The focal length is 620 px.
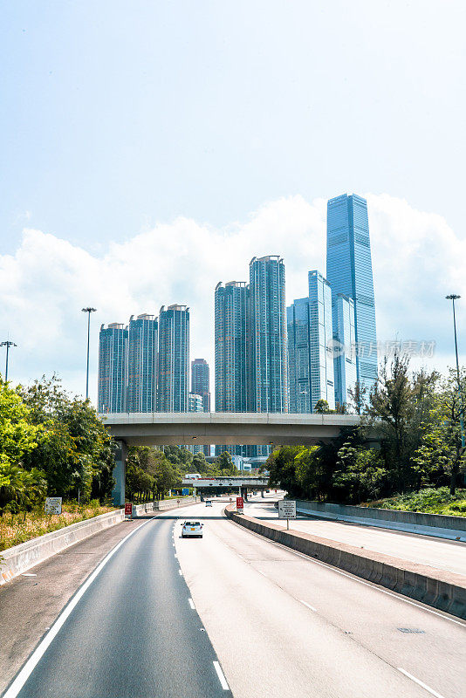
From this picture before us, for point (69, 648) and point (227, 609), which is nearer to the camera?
point (69, 648)

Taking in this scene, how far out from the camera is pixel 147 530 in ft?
165

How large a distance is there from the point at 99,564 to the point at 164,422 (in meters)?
38.4

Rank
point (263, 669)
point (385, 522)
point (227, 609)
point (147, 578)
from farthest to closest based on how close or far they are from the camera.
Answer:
1. point (385, 522)
2. point (147, 578)
3. point (227, 609)
4. point (263, 669)

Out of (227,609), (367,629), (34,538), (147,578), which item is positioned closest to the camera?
(367,629)

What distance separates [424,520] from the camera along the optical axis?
42.0 meters

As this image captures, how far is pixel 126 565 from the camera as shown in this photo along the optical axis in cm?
2488

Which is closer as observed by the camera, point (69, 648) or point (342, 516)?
point (69, 648)

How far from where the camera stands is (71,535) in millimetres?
35875

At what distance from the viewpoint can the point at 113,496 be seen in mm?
73688

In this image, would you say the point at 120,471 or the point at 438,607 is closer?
the point at 438,607

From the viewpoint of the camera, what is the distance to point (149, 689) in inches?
342

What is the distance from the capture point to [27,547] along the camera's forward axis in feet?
82.7

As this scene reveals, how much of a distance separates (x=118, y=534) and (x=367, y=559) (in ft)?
91.7

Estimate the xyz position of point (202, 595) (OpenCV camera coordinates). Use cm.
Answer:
(-86, 688, 1739)

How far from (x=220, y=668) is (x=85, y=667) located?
2153 mm

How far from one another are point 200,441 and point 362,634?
204ft

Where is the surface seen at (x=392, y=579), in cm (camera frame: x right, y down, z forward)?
(470, 681, 1838)

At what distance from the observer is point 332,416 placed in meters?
67.3

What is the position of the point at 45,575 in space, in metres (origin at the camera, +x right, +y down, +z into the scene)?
(-6.62, 8.01, 22.03)

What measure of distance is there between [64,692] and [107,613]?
598 centimetres

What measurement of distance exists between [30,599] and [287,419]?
49275mm

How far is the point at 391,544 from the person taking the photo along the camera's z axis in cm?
3409
